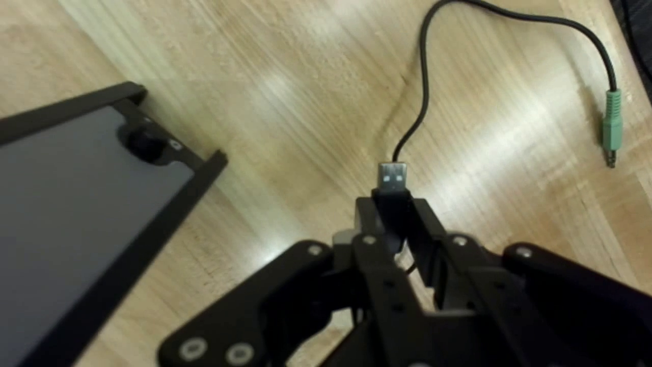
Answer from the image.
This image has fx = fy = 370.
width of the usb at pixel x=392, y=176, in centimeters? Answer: 1.2
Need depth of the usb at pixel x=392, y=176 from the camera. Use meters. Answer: 0.165
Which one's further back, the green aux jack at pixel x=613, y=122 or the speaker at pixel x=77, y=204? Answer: green aux jack
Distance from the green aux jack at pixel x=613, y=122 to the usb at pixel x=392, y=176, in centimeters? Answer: 14.3
